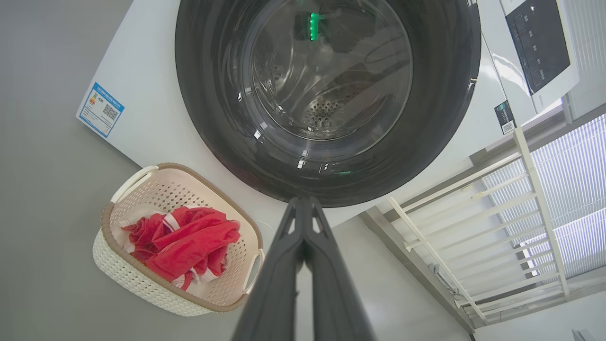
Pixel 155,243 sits 386 mm from the camera.
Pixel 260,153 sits 462 mm from the camera.
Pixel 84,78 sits 553 mm from the camera.
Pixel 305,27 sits 400 mm from the camera.
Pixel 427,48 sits 345 mm from the camera.
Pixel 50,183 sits 392 mm from the camera.
